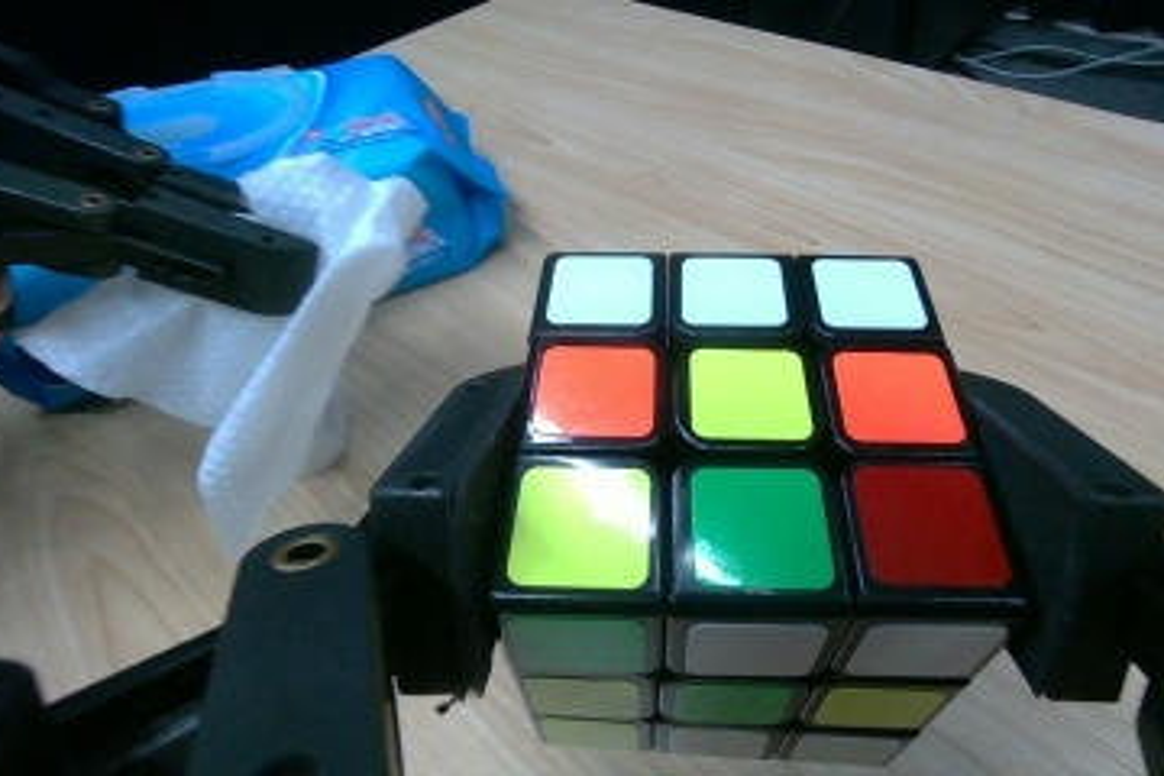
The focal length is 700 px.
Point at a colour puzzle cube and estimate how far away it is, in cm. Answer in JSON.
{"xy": [761, 586], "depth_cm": 7.0}
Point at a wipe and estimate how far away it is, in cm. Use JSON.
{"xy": [237, 350], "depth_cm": 19.2}
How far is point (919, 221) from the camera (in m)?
0.318
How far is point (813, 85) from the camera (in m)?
0.423
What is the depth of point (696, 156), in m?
0.376
